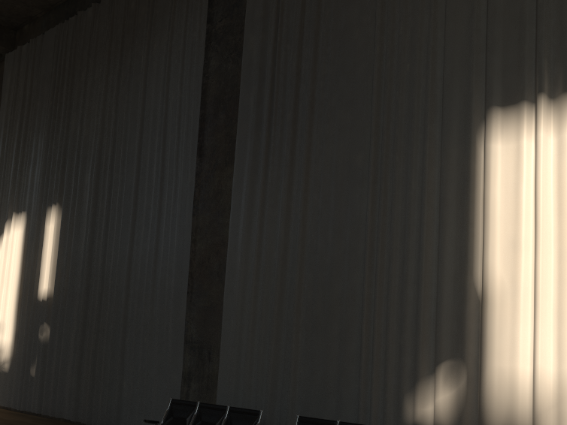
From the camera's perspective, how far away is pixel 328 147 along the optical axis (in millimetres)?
9195

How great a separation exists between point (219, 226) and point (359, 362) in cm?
353

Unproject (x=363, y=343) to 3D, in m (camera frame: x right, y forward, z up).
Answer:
(0.99, 8.10, -1.63)

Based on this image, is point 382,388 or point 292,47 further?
point 292,47

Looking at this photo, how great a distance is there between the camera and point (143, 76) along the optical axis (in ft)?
41.0

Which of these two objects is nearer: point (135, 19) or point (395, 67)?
point (395, 67)

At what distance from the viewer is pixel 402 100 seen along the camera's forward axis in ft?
28.0

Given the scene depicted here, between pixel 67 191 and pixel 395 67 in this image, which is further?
pixel 67 191

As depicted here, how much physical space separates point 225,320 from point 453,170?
4083mm

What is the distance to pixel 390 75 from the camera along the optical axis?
8744mm

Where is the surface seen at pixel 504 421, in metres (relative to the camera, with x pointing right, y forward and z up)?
(2.32, 6.80, -2.19)

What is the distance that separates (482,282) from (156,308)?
5.80 m

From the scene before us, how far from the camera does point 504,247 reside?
725 centimetres

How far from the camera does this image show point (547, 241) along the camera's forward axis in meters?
6.94

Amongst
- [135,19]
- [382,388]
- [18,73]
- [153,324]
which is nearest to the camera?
[382,388]

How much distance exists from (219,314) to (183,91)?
13.2ft

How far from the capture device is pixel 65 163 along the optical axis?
14037mm

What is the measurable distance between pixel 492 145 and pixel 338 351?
3.15 m

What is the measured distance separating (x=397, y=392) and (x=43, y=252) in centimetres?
903

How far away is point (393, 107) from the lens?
866cm

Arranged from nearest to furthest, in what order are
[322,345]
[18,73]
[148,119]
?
1. [322,345]
2. [148,119]
3. [18,73]

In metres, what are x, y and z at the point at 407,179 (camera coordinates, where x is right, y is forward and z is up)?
(1.53, 8.22, 0.40)

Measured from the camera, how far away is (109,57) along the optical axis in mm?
13562
